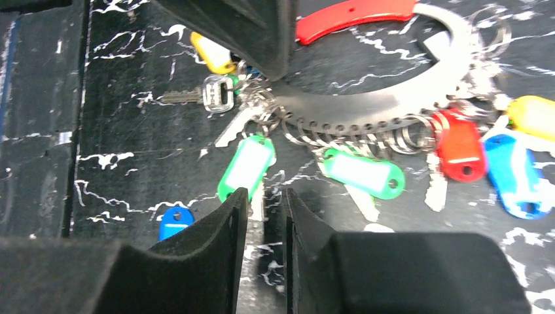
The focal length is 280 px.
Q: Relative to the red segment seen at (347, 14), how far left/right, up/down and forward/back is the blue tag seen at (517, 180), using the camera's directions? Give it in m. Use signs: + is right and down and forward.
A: [0.084, 0.106, -0.033]
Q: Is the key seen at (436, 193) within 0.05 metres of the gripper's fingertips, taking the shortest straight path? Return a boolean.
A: false
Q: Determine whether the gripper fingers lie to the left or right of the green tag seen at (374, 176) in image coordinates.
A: left
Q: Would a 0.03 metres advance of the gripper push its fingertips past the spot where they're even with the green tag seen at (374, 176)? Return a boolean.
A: true
